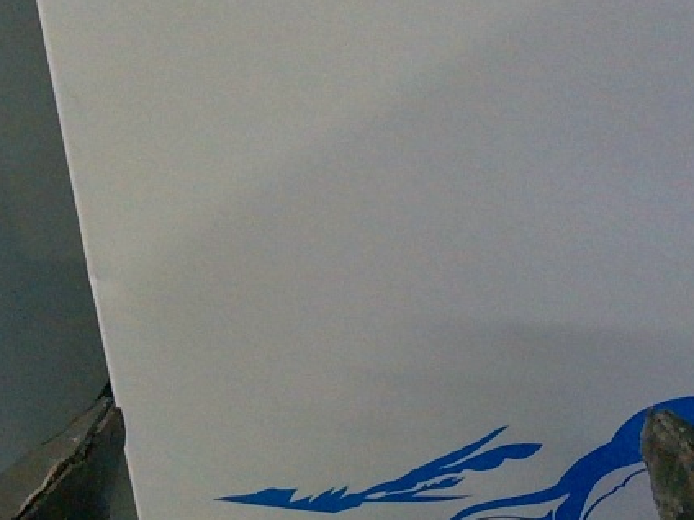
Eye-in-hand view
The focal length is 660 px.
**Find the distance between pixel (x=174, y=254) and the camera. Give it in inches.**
7.6

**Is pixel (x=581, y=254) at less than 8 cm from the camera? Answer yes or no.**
No.

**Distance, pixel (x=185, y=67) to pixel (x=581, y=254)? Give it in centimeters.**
11.7

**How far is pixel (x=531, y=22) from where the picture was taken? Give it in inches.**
6.2

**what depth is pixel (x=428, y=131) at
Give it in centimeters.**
17.0

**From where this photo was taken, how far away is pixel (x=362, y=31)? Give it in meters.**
0.161

